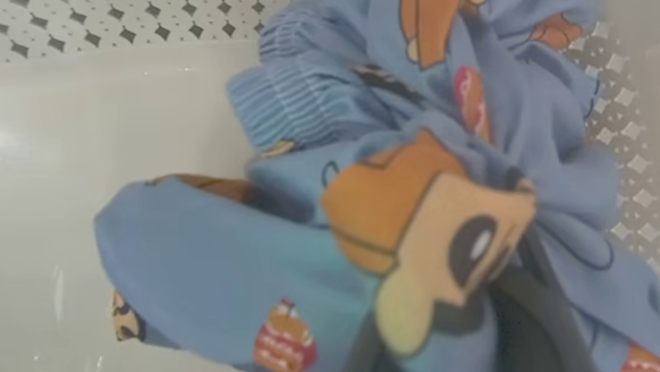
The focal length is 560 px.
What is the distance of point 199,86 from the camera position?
23.9cm

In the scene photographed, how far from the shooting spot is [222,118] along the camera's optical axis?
248mm

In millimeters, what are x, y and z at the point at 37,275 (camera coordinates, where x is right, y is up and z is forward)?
(-106, -31, 247)

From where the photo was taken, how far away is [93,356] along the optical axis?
0.25 m

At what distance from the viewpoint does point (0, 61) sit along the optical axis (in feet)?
0.70

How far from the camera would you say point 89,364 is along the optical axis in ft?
0.81

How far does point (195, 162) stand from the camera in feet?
0.82

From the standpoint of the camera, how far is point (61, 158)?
244 millimetres

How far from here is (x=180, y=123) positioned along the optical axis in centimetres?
24.4

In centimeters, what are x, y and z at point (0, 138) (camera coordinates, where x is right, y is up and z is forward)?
(-11.8, 1.9, 23.8)

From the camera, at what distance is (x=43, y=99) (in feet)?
0.76
